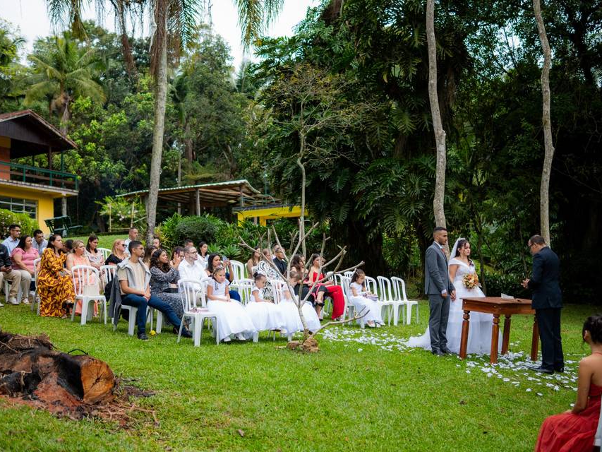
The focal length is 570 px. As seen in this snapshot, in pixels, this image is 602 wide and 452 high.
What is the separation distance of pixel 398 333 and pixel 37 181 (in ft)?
90.2

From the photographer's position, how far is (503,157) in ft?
55.5

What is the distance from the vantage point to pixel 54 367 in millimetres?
5264

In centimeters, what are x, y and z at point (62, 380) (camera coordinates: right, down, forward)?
(-215, 139, 517)

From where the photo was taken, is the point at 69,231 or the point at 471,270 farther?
the point at 69,231

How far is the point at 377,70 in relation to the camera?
1634cm

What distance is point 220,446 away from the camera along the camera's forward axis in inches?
176

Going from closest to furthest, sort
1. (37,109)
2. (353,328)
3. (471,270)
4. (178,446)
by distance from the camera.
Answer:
(178,446) < (471,270) < (353,328) < (37,109)

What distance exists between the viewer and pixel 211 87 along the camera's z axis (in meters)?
36.4

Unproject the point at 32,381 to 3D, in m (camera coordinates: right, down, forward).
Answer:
(-2.44, 1.40, 5.19)

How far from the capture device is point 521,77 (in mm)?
17031

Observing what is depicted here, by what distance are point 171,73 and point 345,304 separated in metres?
11.6

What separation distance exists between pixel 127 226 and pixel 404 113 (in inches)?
855

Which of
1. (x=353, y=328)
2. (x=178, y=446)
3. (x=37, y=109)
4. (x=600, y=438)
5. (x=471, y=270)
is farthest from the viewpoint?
(x=37, y=109)

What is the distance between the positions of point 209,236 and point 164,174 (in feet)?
65.9

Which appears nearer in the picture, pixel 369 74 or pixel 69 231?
pixel 369 74

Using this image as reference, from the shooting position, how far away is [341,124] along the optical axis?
1681cm

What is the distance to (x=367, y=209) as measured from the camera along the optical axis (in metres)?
16.4

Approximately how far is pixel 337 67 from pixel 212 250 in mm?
7633

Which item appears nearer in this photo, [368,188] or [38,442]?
[38,442]

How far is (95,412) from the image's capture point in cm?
487

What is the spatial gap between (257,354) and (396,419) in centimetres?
297

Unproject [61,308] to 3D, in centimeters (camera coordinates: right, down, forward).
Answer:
(-443, 153, 1059)
